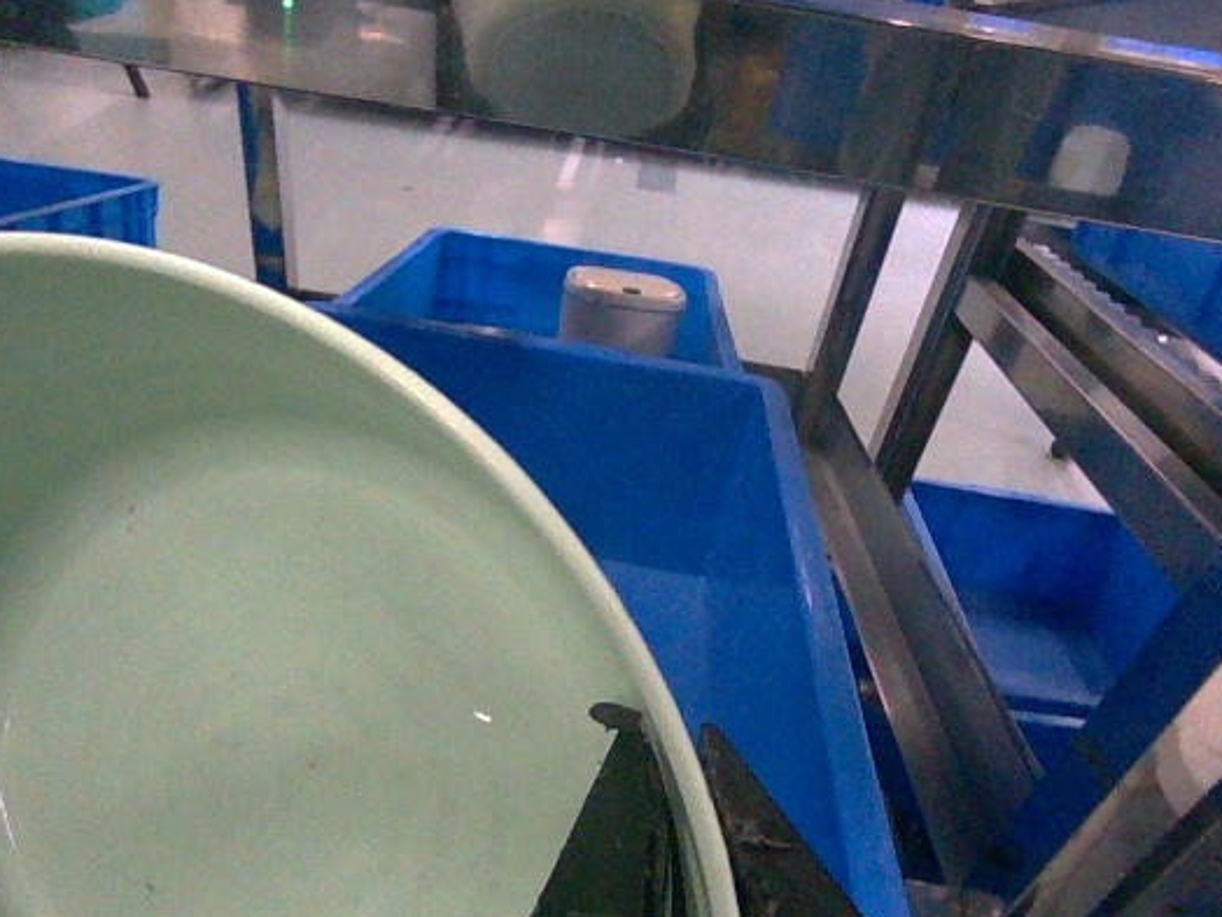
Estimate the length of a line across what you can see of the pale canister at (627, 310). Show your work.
Actual span ~ 12.5 cm
Edge pixels: (563, 300), (678, 319)
Span in the image = sqrt((678 - 563)**2 + (319 - 300)**2) = 117 px
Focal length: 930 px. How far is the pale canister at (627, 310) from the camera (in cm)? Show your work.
Distance from the camera = focal length * actual span / span in the image = 930 * 12.5 / 117 = 99.4 cm
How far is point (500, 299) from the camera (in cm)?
110.3
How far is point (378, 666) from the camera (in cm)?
11.2
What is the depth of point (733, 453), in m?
0.698
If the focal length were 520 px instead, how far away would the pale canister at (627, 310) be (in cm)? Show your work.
Distance from the camera = focal length * actual span / span in the image = 520 * 12.5 / 117 = 55.6 cm
